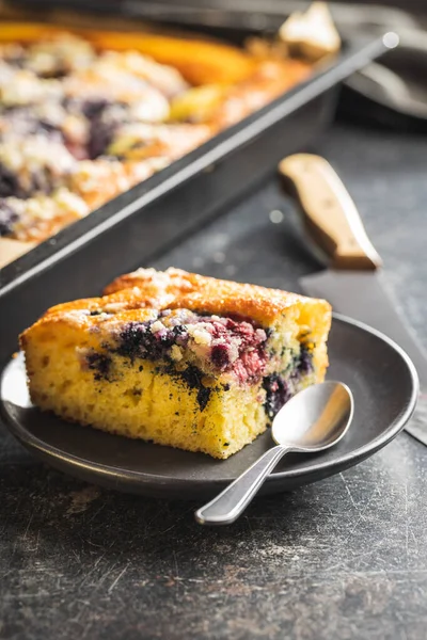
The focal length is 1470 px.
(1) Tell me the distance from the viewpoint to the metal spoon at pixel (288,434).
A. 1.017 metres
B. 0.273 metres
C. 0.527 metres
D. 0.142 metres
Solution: C
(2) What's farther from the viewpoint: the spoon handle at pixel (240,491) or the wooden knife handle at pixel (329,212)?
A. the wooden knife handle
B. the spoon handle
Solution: A
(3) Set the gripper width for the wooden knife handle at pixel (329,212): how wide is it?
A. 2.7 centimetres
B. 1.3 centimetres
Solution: A
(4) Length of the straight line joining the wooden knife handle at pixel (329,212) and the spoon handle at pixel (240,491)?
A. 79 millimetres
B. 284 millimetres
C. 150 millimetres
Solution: B
